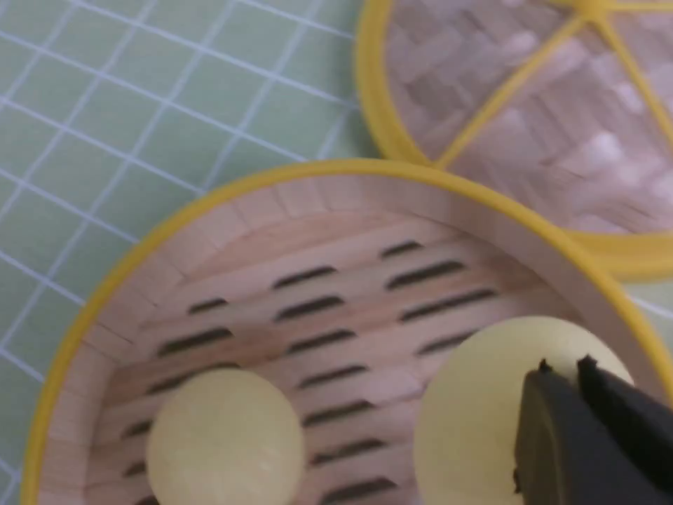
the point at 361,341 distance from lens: 9.8 inches
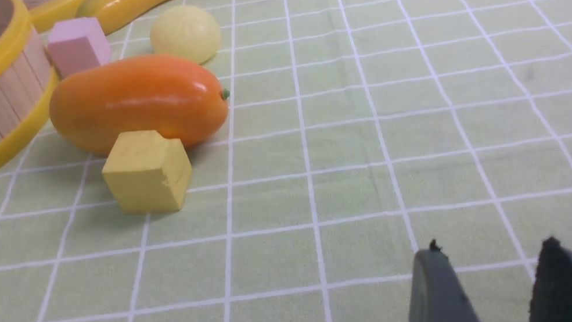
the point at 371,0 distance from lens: 16.8 inches
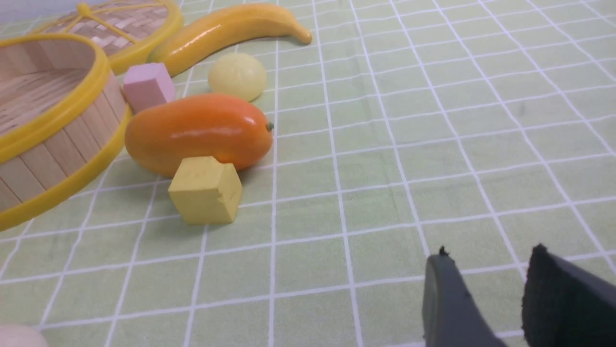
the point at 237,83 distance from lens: 15.2 inches
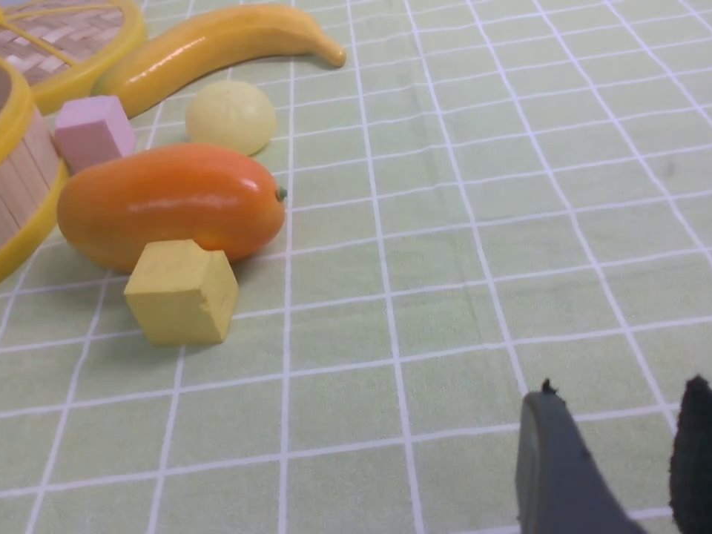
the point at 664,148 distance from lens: 13.5 inches
